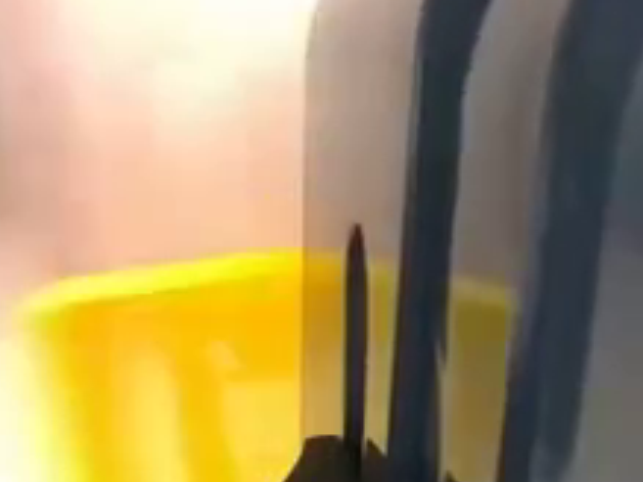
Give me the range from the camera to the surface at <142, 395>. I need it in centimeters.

27.2

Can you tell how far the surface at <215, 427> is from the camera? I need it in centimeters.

27.6

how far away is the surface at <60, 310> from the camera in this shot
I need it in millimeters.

266

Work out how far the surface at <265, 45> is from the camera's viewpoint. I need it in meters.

0.271

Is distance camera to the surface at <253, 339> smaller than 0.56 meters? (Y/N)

Y.

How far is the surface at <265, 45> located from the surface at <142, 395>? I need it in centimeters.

10.5

